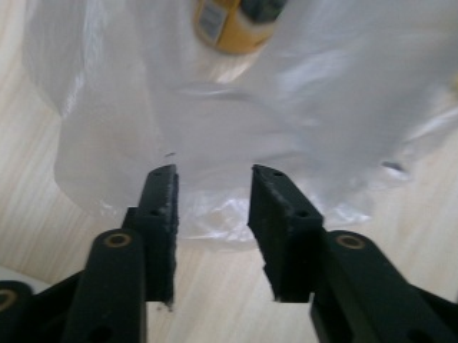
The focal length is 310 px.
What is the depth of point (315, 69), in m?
0.199
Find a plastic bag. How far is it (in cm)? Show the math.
Location: (331, 106)
Edges: (63, 125), (457, 125)
Apparent span = 457 - 63 = 394 px
Actual span ≈ 25.9 cm
Distance = focal length × actual span / apparent span = 310 × 25.9 / 394 = 20.4 cm
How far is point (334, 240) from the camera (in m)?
0.070
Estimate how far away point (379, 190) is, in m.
0.204
